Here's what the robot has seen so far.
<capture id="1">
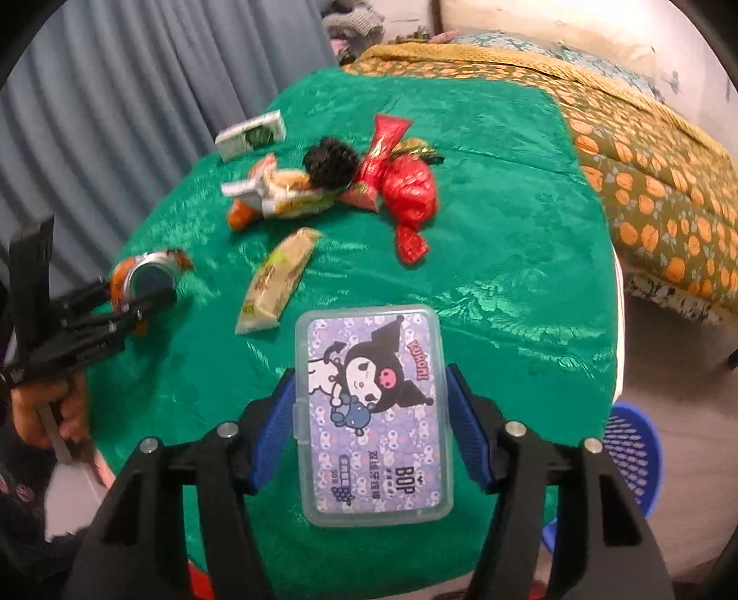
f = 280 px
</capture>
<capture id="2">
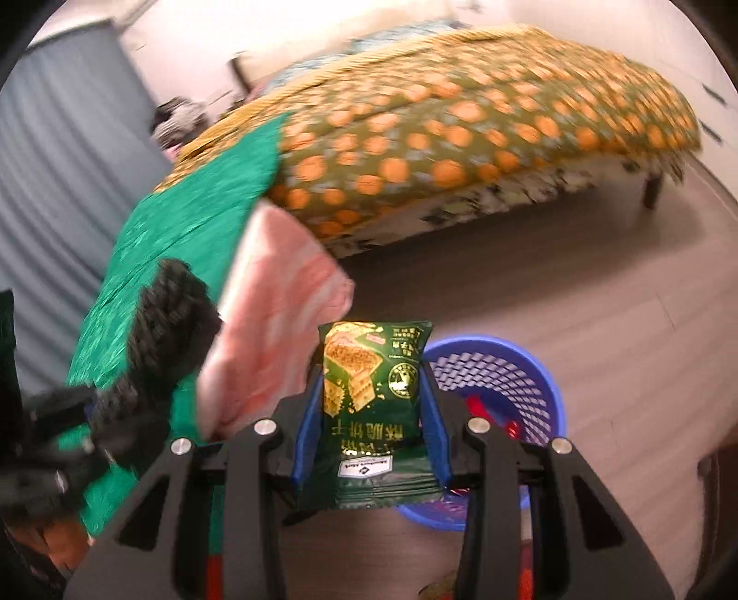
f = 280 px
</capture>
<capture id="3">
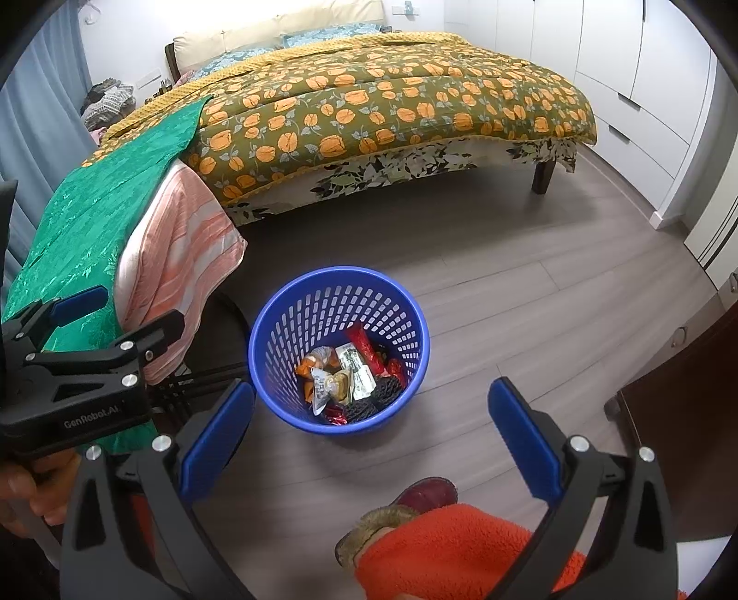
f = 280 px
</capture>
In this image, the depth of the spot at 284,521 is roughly 457mm.
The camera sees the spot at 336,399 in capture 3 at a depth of 496mm.
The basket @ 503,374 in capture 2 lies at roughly 393mm from the camera.
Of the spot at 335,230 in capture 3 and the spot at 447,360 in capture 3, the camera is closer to the spot at 447,360 in capture 3.
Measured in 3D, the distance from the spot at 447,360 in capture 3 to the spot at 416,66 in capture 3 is 723mm.
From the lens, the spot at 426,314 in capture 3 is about 685mm away.
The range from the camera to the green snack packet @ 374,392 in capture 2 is 102mm.
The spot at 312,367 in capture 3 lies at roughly 519mm from the camera.
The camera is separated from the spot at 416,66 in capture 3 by 509mm.
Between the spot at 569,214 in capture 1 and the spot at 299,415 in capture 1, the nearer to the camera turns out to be the spot at 299,415 in capture 1.
